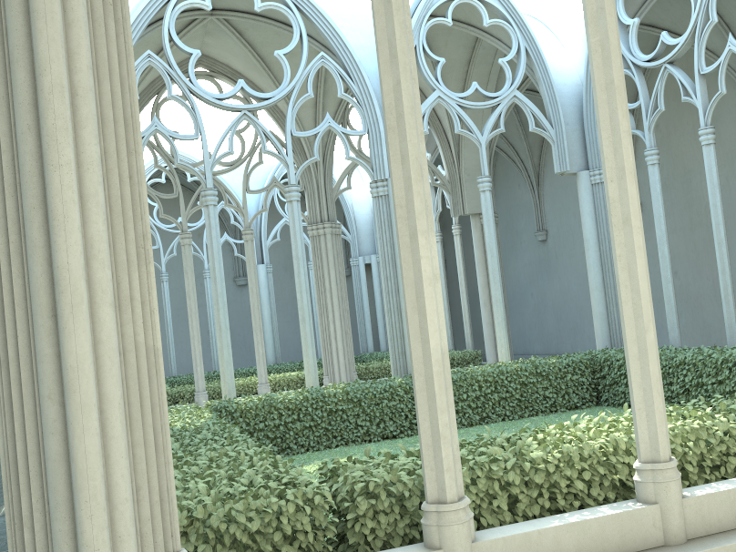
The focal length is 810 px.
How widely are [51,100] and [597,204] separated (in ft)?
39.4

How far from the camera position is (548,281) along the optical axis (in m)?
24.3

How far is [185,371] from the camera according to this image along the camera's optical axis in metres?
28.8

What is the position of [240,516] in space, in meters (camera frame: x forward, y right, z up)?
(4.10, -0.64, -1.22)

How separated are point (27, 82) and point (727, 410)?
15.6 ft

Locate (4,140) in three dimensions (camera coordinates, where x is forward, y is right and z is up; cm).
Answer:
(353, -156, 58)

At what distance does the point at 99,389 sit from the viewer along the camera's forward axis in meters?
3.45

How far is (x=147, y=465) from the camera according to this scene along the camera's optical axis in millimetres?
3600

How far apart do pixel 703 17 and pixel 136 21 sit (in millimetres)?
8229

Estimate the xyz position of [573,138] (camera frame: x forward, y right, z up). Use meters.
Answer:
(14.34, 3.67, 2.45)

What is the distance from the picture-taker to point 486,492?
181 inches

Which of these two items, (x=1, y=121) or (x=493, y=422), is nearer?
(x=1, y=121)

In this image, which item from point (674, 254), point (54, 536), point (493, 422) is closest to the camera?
point (54, 536)

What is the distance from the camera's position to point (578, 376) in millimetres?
12643

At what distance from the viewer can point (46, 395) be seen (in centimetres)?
340

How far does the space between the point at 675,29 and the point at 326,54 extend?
7.65 meters

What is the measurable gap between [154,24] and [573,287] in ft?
46.3

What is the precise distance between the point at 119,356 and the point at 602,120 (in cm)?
288

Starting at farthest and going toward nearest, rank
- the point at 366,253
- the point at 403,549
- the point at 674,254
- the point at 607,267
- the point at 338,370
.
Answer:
the point at 366,253 > the point at 674,254 > the point at 338,370 > the point at 607,267 > the point at 403,549

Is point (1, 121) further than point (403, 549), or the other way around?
point (403, 549)

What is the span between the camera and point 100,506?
3.33 metres

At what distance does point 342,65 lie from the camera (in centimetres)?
1315

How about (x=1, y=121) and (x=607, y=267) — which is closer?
(x=1, y=121)
